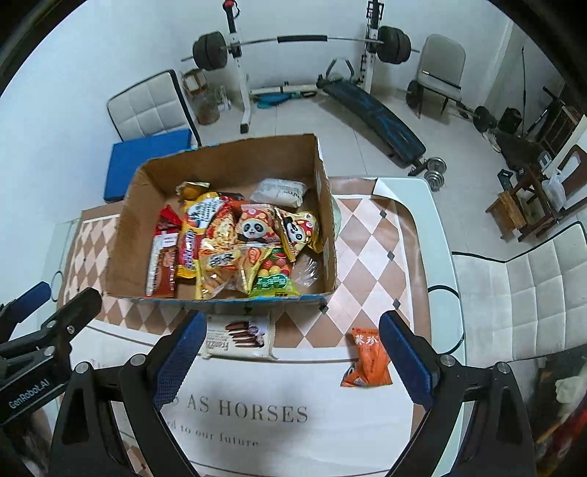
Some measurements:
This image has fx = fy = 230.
(1) Ignore everything else; how wide is the white pouch?
[A] 8.4 centimeters
[B] 16.0 centimeters
Solution: A
(2) Between the small orange sachet and the checked tablecloth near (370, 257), which is further from where the shot was taken?
[A] the small orange sachet
[B] the checked tablecloth
Solution: B
(3) how far is it the box near (125, 228) to the flat white wafer pack near (237, 336)
[A] 84.5 centimeters
[B] 48.5 centimeters
[C] 15.9 centimeters
[D] 27.8 centimeters
Solution: D
(4) What is the depth value of the box?
[A] 32.9 centimeters
[B] 19.3 centimeters
Solution: A
